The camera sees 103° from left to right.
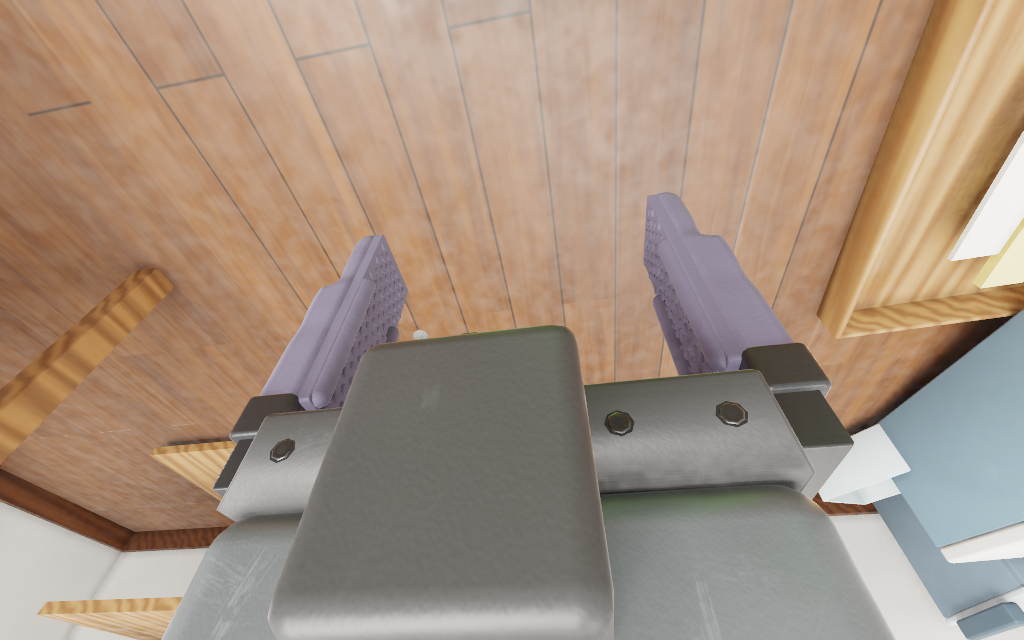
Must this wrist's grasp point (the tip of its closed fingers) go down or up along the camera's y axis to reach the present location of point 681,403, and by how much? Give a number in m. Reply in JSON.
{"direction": "down", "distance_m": 0.042}

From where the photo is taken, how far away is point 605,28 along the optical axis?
2.096 ft

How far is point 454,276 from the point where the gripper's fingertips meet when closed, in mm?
833

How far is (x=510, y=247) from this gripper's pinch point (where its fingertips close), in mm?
772

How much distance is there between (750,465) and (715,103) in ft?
2.71

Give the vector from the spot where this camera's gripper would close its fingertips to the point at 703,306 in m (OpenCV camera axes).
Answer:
(0.044, 0.024, -0.058)

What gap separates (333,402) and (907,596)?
2.22 metres

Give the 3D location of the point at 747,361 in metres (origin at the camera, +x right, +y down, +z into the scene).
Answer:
(0.048, 0.009, 0.084)

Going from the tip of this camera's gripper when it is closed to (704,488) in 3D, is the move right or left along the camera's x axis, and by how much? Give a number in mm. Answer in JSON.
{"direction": "right", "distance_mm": 27}

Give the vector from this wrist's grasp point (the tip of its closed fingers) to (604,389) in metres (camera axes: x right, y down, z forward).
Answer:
(0.015, 0.040, -0.083)

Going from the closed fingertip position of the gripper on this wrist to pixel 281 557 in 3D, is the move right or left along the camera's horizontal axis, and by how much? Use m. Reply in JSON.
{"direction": "left", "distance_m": 0.036}

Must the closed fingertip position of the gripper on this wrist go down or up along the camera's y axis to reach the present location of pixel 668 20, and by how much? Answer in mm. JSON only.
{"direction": "up", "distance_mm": 434}

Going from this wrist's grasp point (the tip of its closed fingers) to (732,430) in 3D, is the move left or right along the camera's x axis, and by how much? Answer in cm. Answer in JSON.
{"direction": "right", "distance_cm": 3.3}

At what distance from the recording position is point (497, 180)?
0.81 metres

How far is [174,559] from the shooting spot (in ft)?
6.62

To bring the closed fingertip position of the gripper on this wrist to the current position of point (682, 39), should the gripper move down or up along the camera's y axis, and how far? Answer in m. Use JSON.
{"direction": "up", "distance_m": 0.416}

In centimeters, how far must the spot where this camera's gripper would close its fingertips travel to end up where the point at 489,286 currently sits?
84.1

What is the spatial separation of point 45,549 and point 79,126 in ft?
6.99

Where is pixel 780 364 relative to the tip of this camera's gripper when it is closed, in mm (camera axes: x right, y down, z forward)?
(51, 36, -75)

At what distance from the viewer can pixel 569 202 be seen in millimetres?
840
